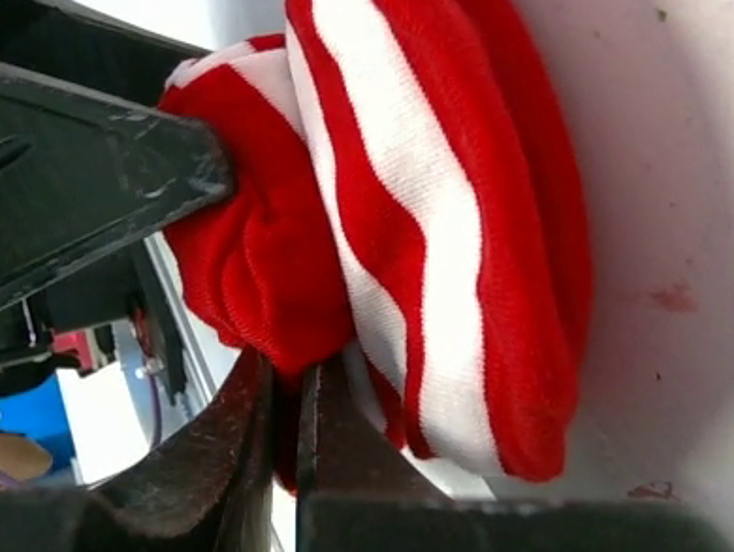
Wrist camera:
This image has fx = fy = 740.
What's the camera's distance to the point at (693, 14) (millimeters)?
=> The point at (693, 14) sits about 72 mm away.
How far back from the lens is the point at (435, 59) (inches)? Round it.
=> 3 in or so.
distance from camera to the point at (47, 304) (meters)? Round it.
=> Approximately 0.46 m.
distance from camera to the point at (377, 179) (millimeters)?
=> The camera is 100 mm from the point at (377, 179).
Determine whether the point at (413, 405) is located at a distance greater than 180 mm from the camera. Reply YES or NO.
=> NO
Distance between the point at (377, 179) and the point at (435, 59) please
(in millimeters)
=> Roughly 20 mm.
